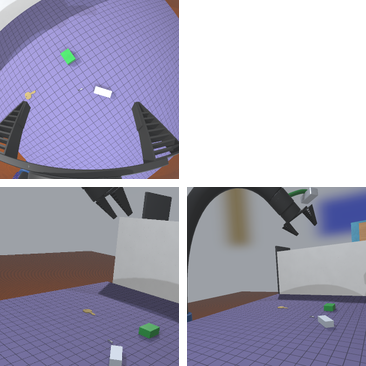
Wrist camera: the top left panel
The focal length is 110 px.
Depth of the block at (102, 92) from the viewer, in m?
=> ~0.388 m
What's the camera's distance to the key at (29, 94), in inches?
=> ~15.0 in
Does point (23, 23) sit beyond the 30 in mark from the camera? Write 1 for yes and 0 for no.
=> 0
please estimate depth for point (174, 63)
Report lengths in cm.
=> ~43.1 cm
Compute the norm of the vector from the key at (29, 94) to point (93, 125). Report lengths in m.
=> ~0.274 m
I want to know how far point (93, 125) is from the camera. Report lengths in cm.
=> ~40.8 cm
